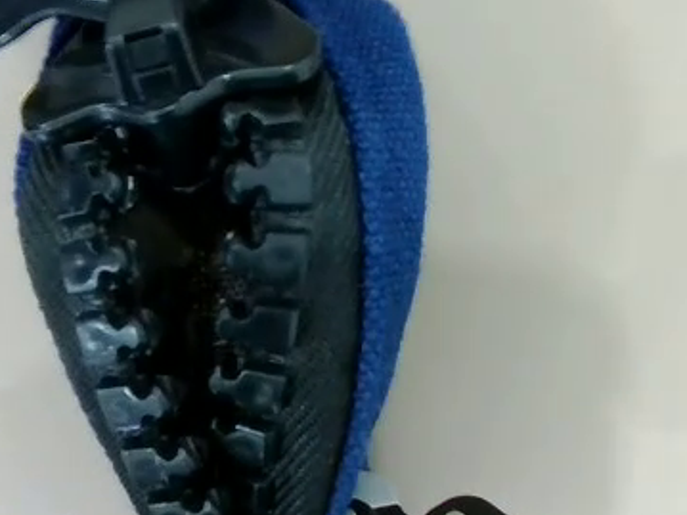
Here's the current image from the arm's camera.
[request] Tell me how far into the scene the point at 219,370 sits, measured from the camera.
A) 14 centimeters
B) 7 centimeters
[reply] B
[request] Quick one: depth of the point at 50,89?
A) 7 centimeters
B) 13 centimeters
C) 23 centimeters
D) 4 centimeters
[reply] A
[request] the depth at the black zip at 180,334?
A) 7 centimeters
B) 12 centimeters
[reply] A
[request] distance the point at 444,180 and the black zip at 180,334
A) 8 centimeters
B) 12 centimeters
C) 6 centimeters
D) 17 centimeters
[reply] B
